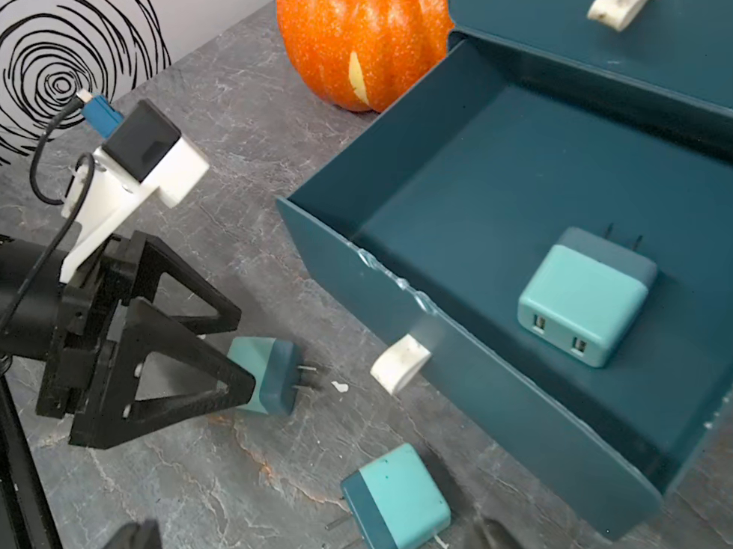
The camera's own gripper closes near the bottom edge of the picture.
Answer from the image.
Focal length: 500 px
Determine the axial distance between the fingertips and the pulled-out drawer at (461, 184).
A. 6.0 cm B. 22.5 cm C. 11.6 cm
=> B
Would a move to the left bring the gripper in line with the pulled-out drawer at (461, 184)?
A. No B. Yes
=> A
